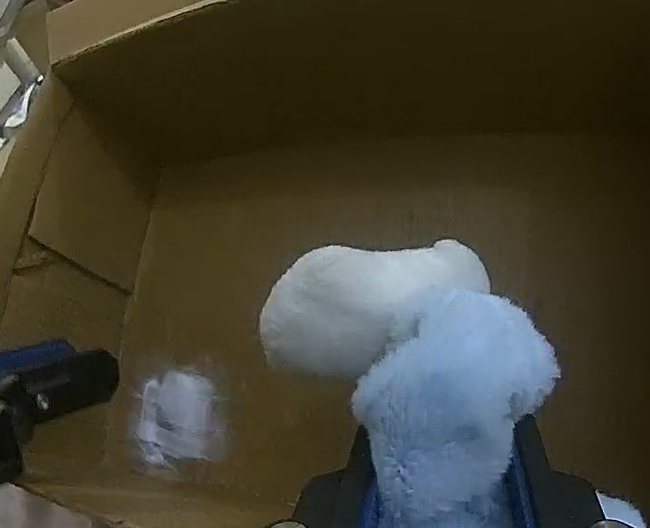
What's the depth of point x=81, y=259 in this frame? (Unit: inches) Point x=81, y=259 sits about 10.5 in away.
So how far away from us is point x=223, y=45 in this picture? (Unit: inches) Maybe 8.6 in.
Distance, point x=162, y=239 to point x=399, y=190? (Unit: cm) Close to 13.7 cm.
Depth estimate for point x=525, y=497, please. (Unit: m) Roughly 0.083 m.
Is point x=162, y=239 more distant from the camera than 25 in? no
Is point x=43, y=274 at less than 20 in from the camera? yes
